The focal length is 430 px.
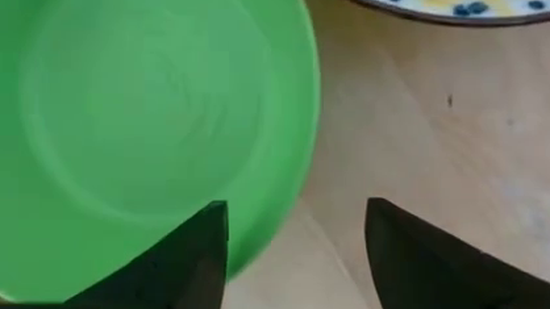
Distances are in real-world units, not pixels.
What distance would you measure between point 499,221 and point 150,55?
0.128 metres

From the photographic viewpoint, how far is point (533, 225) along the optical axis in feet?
0.466

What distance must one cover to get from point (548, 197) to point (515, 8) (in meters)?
0.082

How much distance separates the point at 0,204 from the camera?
0.128 metres

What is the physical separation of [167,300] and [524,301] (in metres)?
0.049

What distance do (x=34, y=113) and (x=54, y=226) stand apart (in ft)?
0.134

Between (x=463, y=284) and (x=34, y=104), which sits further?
(x=34, y=104)

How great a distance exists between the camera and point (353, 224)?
148 mm

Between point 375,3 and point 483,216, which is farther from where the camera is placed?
point 483,216

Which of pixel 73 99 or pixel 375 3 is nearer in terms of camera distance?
pixel 375 3

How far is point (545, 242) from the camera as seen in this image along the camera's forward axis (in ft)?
0.467

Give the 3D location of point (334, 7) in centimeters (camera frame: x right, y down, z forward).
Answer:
(2.0, -4.9, 14.1)

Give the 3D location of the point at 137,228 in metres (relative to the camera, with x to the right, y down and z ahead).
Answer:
(-0.047, 0.025, 0.144)

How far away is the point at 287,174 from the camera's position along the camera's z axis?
0.112 metres

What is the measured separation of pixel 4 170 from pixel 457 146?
14.7 cm

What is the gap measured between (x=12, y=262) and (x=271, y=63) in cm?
9.6

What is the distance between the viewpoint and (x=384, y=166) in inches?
5.71

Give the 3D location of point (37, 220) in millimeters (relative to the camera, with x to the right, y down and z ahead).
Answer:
(-76, 21, 132)

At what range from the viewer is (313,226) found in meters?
0.150

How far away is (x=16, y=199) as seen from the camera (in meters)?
0.132

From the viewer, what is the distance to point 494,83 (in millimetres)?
139
